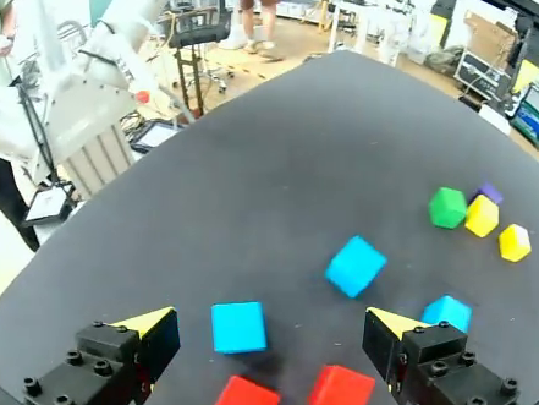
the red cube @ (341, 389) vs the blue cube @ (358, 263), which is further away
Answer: I'd go with the blue cube.
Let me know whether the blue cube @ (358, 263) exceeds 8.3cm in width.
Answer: No
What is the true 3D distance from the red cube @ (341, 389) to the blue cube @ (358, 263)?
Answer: Around 3.5in.
